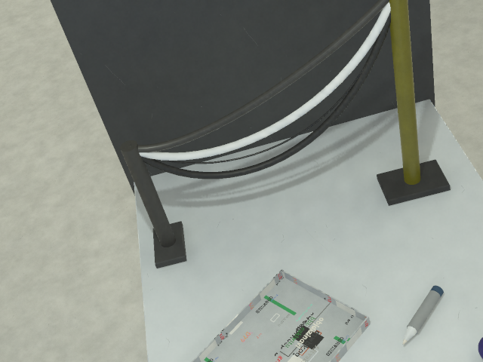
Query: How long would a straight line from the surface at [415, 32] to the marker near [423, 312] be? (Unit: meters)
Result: ~0.57m
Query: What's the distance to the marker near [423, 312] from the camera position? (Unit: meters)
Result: ~1.11m
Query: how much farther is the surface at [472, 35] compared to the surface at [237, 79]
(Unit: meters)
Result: ~1.77m
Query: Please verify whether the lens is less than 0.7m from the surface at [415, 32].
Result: nope
